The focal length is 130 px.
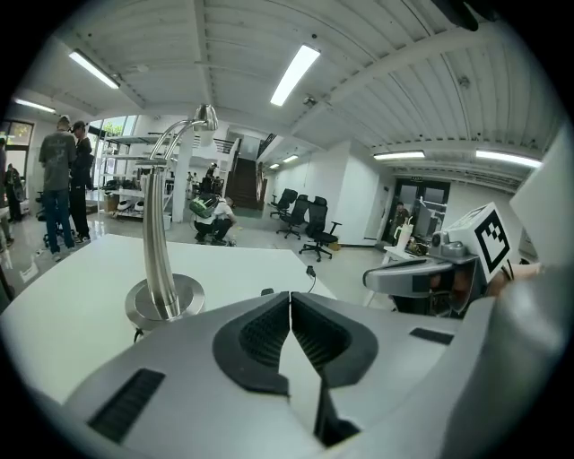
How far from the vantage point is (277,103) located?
1.661 m

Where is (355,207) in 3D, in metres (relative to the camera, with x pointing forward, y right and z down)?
(3.372, 1.803, -0.508)

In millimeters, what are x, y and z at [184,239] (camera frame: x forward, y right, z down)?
(1962, -1756, 226)

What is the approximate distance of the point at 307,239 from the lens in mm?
3439

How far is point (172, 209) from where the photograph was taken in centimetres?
251.3

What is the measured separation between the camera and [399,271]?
0.120 m

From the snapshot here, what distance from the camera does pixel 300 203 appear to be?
11.631ft

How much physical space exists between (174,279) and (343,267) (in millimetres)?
2575

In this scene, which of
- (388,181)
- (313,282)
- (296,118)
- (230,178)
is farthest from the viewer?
(230,178)

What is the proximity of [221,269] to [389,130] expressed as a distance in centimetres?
347.3

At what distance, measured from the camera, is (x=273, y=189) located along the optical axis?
214.31 inches

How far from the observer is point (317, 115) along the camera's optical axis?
6.874 ft

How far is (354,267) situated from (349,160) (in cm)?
248.0

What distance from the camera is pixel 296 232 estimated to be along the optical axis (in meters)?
3.613

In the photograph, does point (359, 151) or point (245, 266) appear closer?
point (245, 266)

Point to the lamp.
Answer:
(164,299)

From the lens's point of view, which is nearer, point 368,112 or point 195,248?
point 195,248

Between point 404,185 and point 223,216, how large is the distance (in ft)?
17.126
